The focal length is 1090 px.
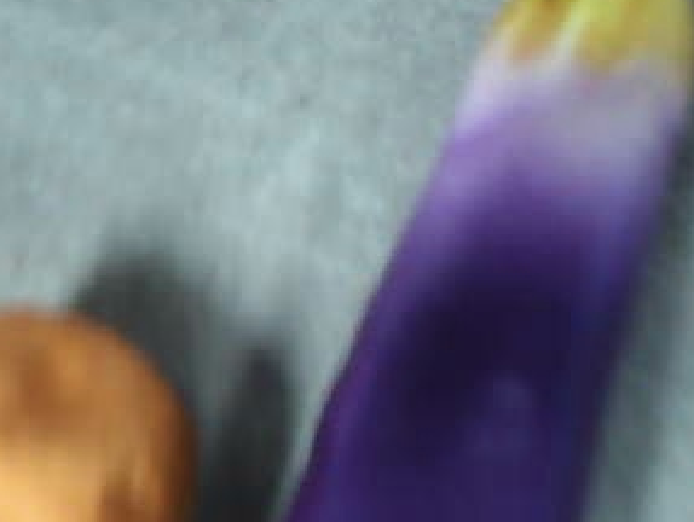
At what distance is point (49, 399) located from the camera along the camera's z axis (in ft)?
0.60

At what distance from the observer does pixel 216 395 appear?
0.21 meters

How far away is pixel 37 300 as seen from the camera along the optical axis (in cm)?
21.9

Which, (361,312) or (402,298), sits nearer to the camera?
(402,298)

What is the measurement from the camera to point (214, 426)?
206 millimetres

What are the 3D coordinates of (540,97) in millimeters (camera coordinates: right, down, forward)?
(30, -26, 172)

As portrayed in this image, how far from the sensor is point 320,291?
0.20m

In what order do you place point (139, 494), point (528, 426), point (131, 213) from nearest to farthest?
point (528, 426) < point (139, 494) < point (131, 213)

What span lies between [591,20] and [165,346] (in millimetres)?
98

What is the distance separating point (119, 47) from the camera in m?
0.21

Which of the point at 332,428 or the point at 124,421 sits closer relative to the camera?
the point at 332,428

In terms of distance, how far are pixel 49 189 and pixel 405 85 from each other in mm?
73

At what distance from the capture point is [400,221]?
193 mm

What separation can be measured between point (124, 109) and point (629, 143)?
3.75 inches

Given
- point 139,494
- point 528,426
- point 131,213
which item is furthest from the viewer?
point 131,213

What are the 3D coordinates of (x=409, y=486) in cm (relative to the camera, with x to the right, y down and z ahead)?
(0.9, 3.2, 15.4)

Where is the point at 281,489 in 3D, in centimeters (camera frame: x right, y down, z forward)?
(-1.2, 4.3, 20.2)

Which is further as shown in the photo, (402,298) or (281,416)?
(281,416)

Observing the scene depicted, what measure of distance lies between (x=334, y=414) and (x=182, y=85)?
74 millimetres

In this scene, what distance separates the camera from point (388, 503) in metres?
0.15

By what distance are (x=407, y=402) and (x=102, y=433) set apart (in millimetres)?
56

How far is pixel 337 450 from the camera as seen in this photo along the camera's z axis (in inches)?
6.37

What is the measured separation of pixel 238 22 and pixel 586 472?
10.1cm
